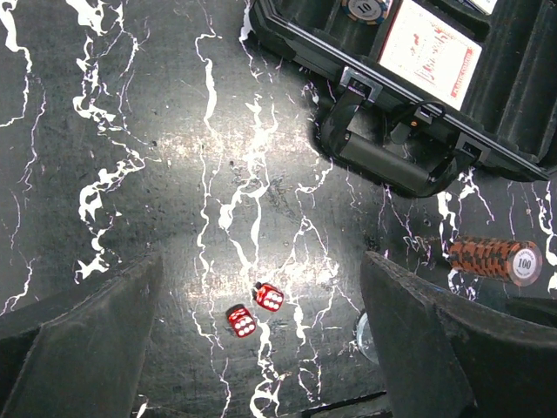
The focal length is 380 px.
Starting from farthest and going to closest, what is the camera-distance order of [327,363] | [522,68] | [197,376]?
[522,68], [327,363], [197,376]

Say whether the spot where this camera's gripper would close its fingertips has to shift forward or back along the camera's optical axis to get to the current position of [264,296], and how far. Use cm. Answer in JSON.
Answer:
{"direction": "forward", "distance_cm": 16.4}

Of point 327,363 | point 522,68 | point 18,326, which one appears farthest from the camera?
point 522,68

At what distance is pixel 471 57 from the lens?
1.145ft

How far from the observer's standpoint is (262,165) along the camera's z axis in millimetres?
324

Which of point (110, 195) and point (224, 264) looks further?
point (224, 264)

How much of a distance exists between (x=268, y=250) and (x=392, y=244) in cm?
12.4

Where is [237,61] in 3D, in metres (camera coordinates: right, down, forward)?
(-0.035, -0.123, 0.314)

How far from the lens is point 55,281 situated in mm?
277

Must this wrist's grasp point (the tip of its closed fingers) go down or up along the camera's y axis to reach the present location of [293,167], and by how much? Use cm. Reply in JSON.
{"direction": "up", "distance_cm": 5.5}

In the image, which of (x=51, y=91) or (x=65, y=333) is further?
(x=51, y=91)

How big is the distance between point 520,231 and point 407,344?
1.276 ft

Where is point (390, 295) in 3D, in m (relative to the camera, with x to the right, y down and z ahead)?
(0.034, 0.026, 0.114)

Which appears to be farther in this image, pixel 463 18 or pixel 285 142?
pixel 463 18

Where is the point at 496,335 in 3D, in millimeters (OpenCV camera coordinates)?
(38, 22, 66)

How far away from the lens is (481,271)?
35.8 cm

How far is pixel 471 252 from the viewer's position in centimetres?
36.4

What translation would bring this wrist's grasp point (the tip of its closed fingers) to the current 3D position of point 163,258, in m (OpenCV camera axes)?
(-0.086, 0.021, 0.152)

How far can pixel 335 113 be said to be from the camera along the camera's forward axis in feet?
1.025

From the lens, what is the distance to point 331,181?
0.344 m

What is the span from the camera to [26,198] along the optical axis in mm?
269

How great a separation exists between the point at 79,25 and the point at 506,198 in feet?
1.423

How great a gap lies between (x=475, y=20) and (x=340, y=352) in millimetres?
338

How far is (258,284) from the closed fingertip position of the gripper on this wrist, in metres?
0.183

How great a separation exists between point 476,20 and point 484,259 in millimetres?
225

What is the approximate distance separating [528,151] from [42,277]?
17.76 inches

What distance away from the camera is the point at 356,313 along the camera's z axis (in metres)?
0.356
